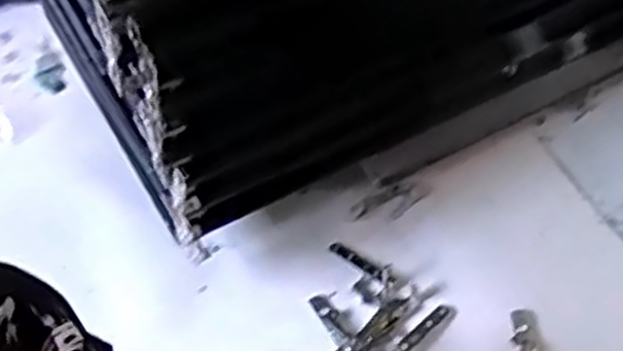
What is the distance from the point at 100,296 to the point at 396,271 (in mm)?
387

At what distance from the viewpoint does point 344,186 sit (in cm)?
113.4

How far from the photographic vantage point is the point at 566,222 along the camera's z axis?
1.10 meters

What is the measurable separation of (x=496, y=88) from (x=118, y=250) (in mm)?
579

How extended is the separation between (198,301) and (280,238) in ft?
0.46

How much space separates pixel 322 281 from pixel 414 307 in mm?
127

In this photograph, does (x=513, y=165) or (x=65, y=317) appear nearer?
(x=65, y=317)

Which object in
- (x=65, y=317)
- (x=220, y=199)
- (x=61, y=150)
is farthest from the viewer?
(x=61, y=150)

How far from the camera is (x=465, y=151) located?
1177 millimetres

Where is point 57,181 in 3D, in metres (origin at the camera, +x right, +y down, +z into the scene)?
(-0.371, 0.009, 1.247)

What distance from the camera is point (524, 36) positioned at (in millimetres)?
1102

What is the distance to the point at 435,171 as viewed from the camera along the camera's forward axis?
1165 millimetres

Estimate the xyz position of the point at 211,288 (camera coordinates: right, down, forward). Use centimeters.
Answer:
(-12.8, 14.7, 108.3)

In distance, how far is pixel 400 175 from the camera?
1157 mm

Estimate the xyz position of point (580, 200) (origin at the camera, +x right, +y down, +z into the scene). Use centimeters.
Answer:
(38.2, 3.5, 112.7)

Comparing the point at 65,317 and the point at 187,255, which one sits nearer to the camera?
the point at 65,317

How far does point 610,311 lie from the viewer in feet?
3.28

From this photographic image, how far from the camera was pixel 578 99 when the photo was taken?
1.24 metres

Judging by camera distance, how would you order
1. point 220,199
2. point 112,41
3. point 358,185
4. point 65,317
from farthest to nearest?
1. point 358,185
2. point 220,199
3. point 112,41
4. point 65,317

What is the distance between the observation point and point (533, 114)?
121.1cm

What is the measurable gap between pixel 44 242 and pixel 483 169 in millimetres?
623

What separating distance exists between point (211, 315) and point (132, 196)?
0.773ft

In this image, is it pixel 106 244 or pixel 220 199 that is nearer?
pixel 220 199
